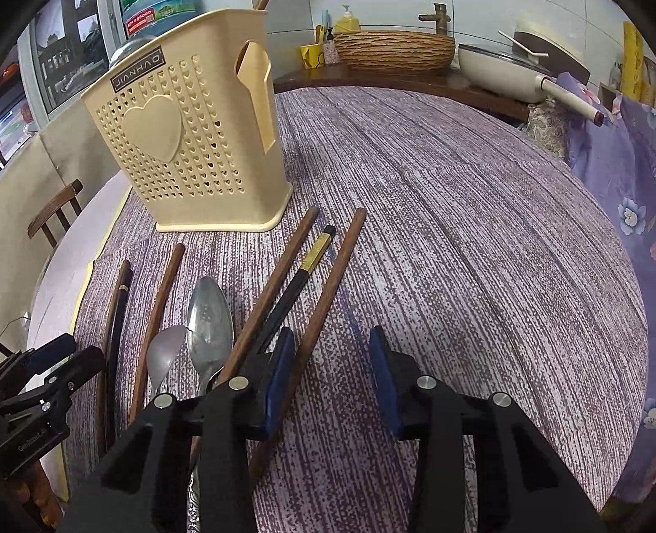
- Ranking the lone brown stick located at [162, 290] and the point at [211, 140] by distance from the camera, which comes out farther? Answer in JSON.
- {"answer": "lone brown stick located at [162, 290]"}
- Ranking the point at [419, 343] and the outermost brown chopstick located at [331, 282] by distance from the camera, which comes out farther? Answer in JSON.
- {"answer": "outermost brown chopstick located at [331, 282]"}
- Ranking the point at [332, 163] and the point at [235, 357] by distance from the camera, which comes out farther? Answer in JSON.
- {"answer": "point at [332, 163]"}
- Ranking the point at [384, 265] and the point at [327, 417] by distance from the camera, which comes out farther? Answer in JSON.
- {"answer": "point at [384, 265]"}
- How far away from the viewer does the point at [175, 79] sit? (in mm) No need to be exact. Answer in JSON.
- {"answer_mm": 96}
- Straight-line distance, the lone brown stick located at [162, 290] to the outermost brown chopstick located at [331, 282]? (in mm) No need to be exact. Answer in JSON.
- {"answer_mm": 122}
